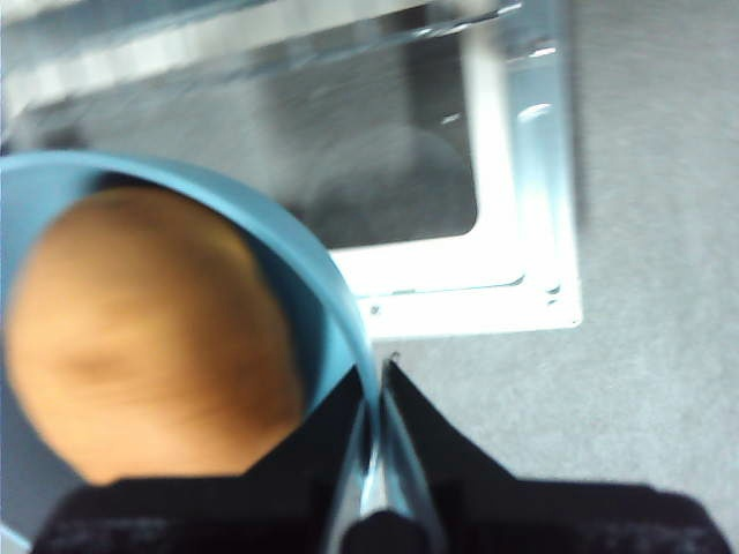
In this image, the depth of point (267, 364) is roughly 12.2 centimeters.
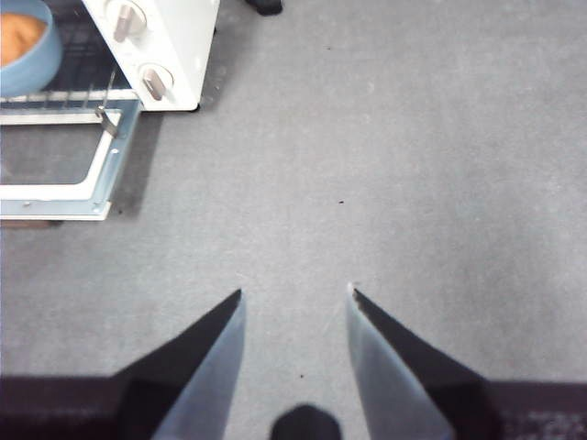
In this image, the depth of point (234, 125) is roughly 51.3 centimeters.
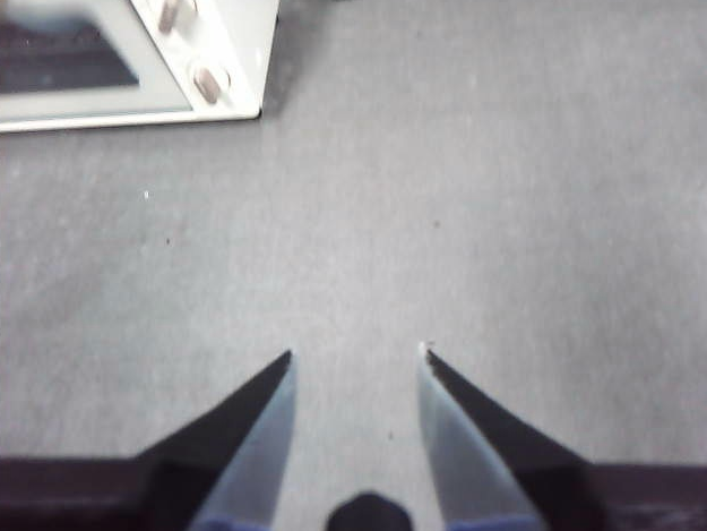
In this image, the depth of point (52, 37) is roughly 43.0 centimeters.
